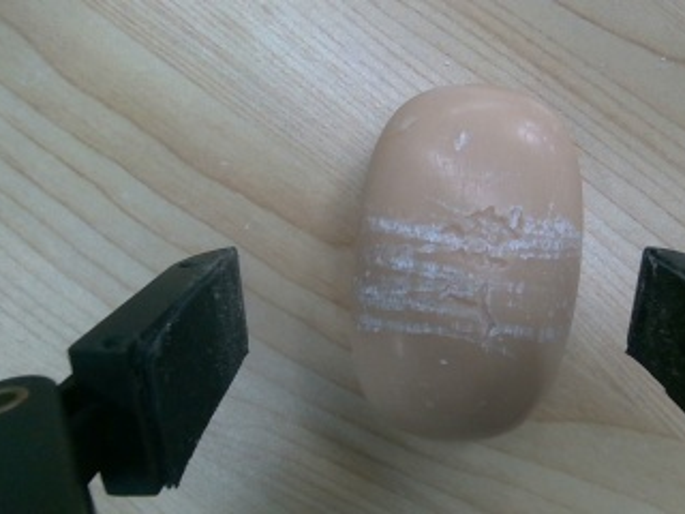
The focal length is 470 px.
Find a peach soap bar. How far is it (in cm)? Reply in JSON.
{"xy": [472, 230], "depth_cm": 10.9}
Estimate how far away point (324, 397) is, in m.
0.137
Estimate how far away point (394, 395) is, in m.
0.115
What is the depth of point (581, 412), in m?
0.142
